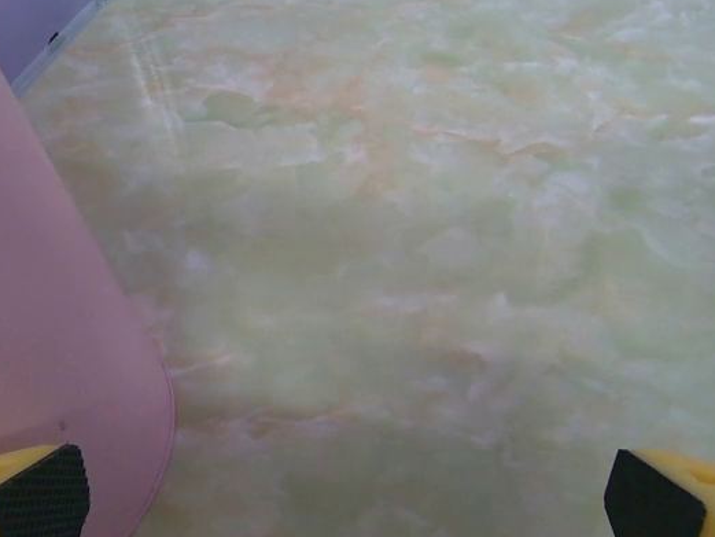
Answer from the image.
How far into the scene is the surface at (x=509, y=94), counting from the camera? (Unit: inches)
10.9in from the camera.
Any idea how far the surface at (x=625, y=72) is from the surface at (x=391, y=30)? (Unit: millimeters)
My estimate is 130mm.
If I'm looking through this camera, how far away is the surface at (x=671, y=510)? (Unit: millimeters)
The depth is 83mm.
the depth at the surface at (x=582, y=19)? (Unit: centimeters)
It's roughly 32.4cm from the lens.
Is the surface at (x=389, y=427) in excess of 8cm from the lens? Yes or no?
yes
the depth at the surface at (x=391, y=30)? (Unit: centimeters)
About 31.7cm from the camera.
